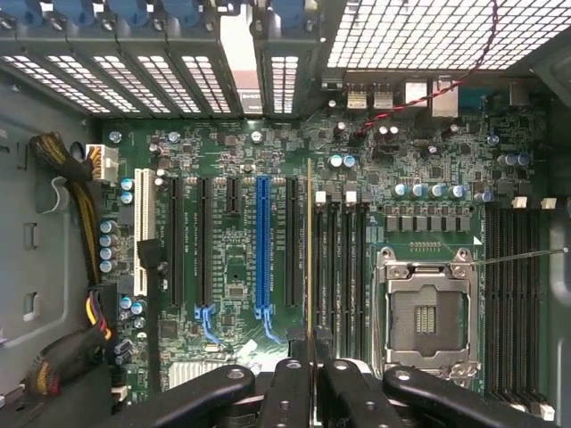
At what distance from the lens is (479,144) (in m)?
0.255

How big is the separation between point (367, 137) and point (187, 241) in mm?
149

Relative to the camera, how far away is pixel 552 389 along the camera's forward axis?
250 millimetres

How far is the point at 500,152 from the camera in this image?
255mm

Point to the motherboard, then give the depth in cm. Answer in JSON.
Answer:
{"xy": [236, 267], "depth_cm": 25.2}

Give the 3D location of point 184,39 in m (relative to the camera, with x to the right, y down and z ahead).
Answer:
(-0.041, -0.073, 0.143)

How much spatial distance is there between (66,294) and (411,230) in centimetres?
23.5

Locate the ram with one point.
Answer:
(310, 250)

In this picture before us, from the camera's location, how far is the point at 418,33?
17.6cm

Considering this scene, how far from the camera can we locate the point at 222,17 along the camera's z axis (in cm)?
14.4

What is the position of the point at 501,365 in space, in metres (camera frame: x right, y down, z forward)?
(0.157, 0.106, 0.251)

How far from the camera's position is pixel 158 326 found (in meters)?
0.250

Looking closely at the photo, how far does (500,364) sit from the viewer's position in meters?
0.252

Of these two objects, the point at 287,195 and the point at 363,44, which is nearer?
the point at 363,44

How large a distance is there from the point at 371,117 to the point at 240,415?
0.216 m

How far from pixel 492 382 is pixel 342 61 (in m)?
0.245

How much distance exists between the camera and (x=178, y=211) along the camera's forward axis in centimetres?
24.6

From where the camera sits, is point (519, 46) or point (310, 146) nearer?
point (519, 46)

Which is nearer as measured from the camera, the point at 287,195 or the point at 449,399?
the point at 449,399
